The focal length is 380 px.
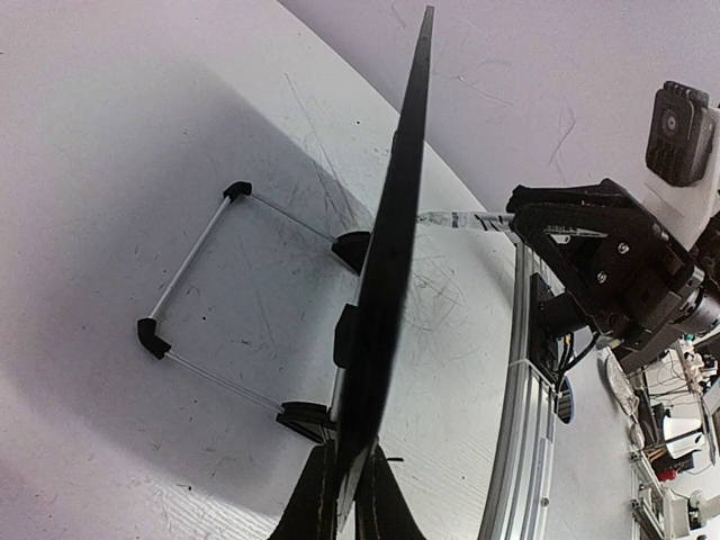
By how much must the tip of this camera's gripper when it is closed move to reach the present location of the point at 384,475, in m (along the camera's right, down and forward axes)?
(0.007, -0.005, -0.018)

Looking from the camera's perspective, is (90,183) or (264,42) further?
(264,42)

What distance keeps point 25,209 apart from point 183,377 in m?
0.148

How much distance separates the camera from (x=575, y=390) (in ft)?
1.737

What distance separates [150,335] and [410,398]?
21.5cm

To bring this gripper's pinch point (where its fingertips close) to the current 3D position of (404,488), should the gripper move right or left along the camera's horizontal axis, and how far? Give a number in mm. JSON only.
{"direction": "right", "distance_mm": 42}

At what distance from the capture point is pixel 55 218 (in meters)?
0.190

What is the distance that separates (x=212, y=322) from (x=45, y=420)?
4.79 inches

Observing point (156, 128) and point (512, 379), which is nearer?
point (156, 128)

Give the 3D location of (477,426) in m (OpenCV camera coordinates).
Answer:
(0.130, 0.167, 0.352)

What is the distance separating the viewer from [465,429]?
1.110 ft

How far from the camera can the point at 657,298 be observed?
0.530 feet

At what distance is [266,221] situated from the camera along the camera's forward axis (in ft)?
1.001

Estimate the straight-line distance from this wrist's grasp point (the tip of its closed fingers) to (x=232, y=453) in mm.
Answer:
141

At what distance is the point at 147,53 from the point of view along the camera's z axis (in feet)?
0.997

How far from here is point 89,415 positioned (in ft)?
0.521

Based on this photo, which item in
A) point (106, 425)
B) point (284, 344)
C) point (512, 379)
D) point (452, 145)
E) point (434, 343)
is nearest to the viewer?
point (106, 425)

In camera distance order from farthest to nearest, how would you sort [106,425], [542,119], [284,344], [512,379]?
[542,119]
[512,379]
[284,344]
[106,425]

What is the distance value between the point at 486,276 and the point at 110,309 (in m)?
0.461

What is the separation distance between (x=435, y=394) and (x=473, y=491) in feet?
0.344

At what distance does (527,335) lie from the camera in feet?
1.594

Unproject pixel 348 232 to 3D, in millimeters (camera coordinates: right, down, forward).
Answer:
(-2, -29, 363)

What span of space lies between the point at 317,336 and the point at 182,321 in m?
0.103

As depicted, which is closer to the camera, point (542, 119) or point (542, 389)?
point (542, 389)

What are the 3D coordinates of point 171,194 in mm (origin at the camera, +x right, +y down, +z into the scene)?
(-131, -51, 257)

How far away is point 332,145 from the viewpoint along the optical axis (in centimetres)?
42.0

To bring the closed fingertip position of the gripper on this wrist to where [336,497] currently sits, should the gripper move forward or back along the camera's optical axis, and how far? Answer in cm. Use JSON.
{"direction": "back", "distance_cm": 2.4}
